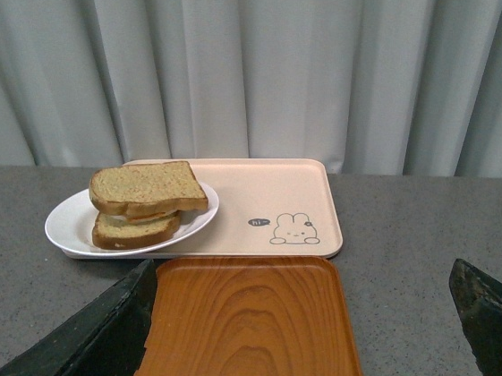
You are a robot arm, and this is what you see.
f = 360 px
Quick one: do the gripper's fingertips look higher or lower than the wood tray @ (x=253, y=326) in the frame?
In the frame, the gripper's fingertips appear higher than the wood tray @ (x=253, y=326).
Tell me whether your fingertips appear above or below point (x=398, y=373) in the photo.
The fingertips appear above point (x=398, y=373) in the photo.
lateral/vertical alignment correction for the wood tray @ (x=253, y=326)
You'd go 2.3 cm left and 24.2 cm down.
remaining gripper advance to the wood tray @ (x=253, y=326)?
17.4 cm along the approach axis.
